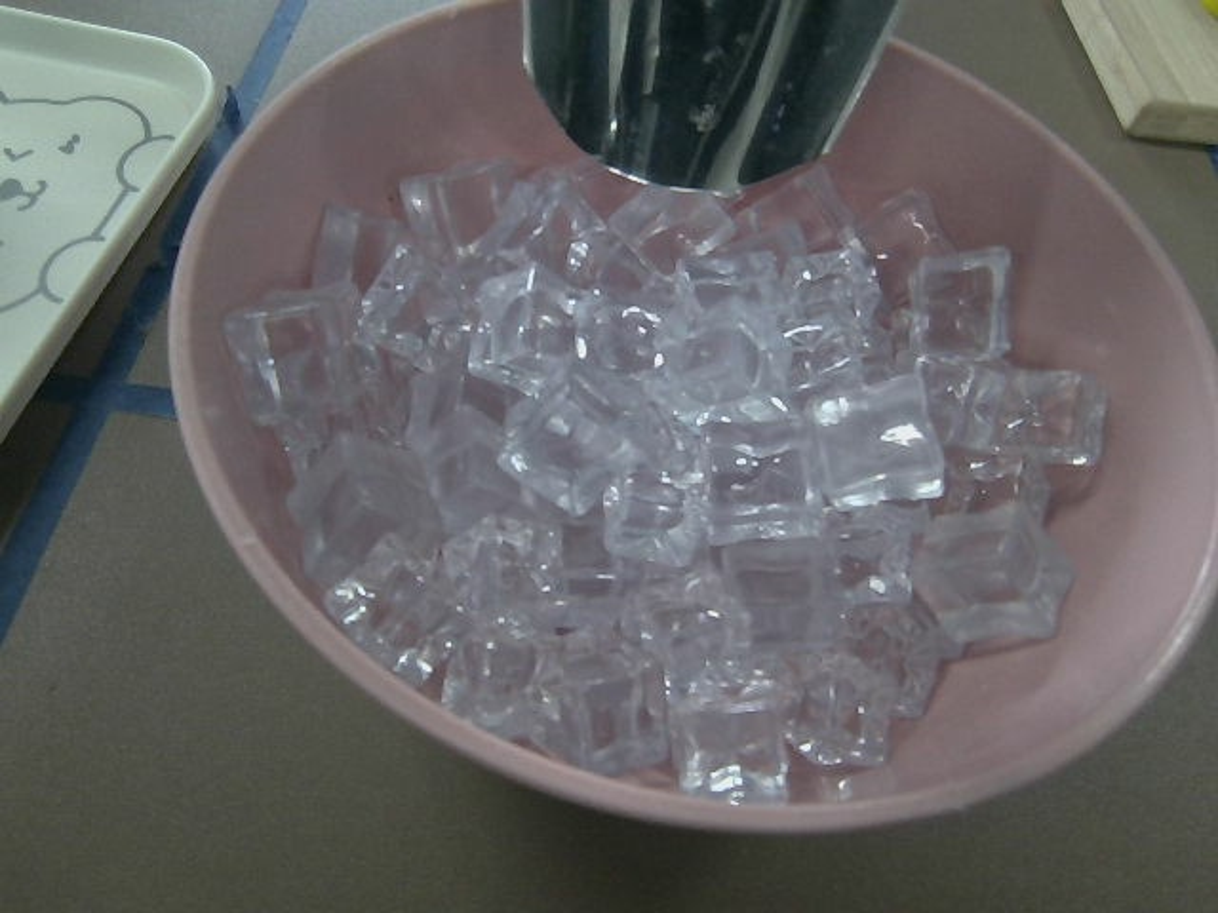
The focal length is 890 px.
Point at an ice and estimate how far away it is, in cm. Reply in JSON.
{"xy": [992, 575], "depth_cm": 18.4}
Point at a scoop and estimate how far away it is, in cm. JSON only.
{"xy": [687, 94], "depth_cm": 15.3}
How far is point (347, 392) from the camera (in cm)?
18.2
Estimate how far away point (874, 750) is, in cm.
17.3
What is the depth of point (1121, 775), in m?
0.233
